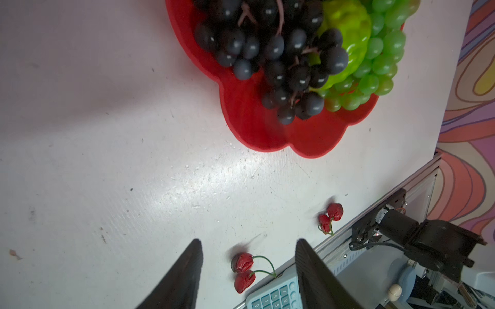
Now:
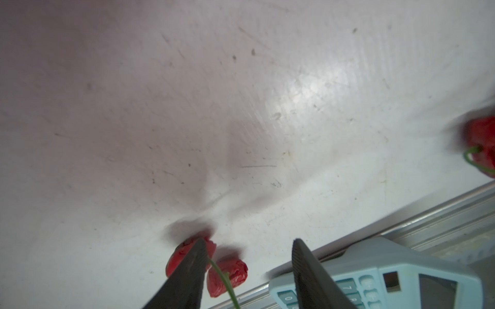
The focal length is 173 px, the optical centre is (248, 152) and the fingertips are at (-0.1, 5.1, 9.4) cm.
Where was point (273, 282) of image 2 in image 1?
[249, 297]
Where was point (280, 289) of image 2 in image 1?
[253, 299]
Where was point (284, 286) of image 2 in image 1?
[256, 296]
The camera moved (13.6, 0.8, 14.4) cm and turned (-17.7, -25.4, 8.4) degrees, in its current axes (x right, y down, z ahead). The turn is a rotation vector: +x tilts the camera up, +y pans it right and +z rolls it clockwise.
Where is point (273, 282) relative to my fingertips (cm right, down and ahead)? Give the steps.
Match in image 1: (249, 297)
Lens distortion: small
With the camera's turn undone = (249, 297) rotated by (17.7, 25.4, -8.4) degrees = (341, 227)
Parallax in x = 341 - 273 = 68 px
Pixels from centre = 341 - 248 = 93 px
Depth = (focal length * move right - pixels from centre * move ahead) / parallax = (173 * 13.6 - 93 * 14.4) / 68 = (2352.8 - 1339.2) / 68 = 1013.6 / 68 = 14.9 cm
Right of the camera: about 2.1 cm
Down from the camera: about 10.5 cm
From the fingertips = (right, down, depth) - fingertips = (2.1, 10.5, 14.9) - (-0.1, 5.1, 9.4) = (2.2, 5.4, 5.5) cm
Would the fingertips close on that exact spot? no
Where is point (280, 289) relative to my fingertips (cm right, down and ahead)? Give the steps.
Match in image 1: (253, 299)
Lens distortion: small
With the camera's turn undone = (253, 299) rotated by (17.7, 25.4, -8.4) degrees = (345, 229)
Parallax in x = 345 - 280 = 65 px
Pixels from centre = 345 - 248 = 97 px
Depth = (focal length * move right - pixels from centre * move ahead) / parallax = (173 * 13.6 - 97 * 14.4) / 65 = (2352.8 - 1396.8) / 65 = 956 / 65 = 14.7 cm
Right of the camera: about 2.7 cm
Down from the camera: about 10.9 cm
From the fingertips = (right, down, depth) - fingertips = (2.7, 10.9, 14.7) - (-0.1, 5.1, 9.4) = (2.8, 5.8, 5.3) cm
Would the fingertips close on that exact spot? no
